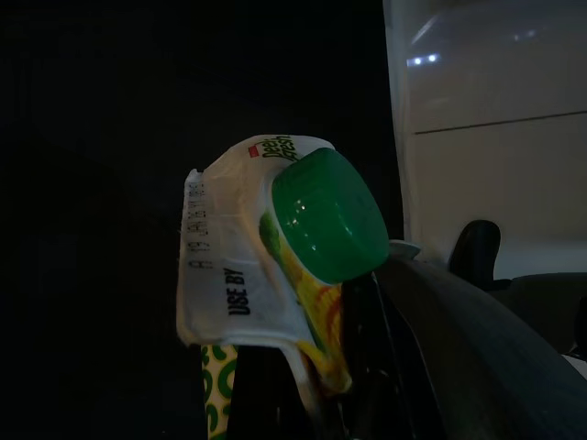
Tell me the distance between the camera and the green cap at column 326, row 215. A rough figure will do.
67 millimeters
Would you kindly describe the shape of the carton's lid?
The lid is a short, rounded cylinder with a flat top.
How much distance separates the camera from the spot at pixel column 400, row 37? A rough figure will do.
649 millimeters
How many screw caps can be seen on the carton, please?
There is one screw cap visible on the carton.
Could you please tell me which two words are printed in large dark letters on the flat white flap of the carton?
The large dark letters on the flap read "USE BY".
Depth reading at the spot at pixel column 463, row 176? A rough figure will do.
647 millimeters
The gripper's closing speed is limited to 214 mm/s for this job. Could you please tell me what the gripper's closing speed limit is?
214 mm/s
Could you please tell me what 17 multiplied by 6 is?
17 multiplied by 6 is 102.
